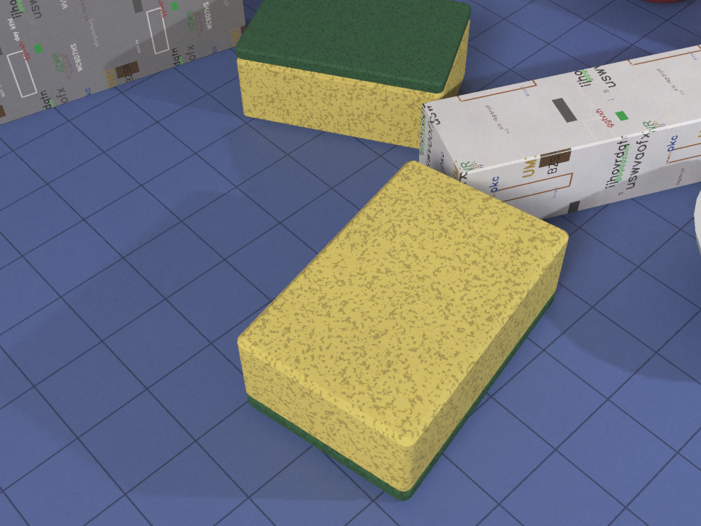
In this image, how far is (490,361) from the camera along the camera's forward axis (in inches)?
12.57

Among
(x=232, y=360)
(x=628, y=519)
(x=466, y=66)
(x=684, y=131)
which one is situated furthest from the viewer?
(x=466, y=66)

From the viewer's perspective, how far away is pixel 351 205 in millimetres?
400

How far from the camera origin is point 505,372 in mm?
344

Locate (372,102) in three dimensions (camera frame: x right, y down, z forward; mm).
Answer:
(9, -70, 407)

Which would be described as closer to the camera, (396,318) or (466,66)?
(396,318)

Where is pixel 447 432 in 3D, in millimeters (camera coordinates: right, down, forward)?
(33, 57, 314)

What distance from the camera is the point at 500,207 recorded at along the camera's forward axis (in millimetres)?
344

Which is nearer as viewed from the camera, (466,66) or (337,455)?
(337,455)

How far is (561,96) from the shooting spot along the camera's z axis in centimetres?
38.5

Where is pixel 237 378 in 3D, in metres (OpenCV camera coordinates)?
(-0.041, 0.042, 0.344)

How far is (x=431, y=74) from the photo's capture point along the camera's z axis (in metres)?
0.393

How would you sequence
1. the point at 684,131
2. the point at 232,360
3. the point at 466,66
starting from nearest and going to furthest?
the point at 232,360 < the point at 684,131 < the point at 466,66

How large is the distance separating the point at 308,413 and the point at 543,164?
0.138m

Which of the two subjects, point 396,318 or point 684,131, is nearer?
point 396,318

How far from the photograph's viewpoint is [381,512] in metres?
0.309

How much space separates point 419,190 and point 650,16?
0.212m

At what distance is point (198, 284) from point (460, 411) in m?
0.120

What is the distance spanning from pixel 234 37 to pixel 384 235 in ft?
0.594

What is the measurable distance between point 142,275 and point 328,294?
9.6 cm

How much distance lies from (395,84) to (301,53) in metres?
0.043

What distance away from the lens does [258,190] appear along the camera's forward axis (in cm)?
40.7

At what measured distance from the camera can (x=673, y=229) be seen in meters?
0.389
